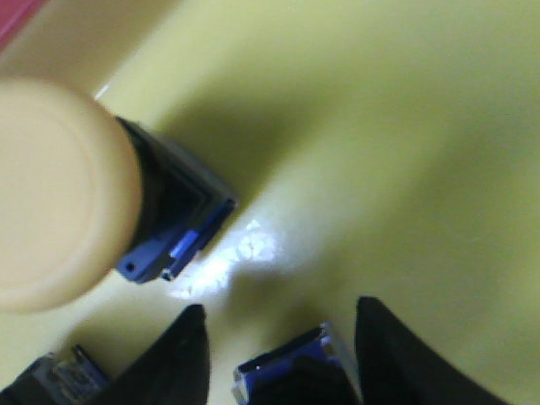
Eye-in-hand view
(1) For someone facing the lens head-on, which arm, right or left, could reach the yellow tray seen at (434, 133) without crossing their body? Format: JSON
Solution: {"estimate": "left"}
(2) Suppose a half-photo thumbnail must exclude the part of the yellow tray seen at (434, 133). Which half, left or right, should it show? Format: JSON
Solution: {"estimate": "left"}
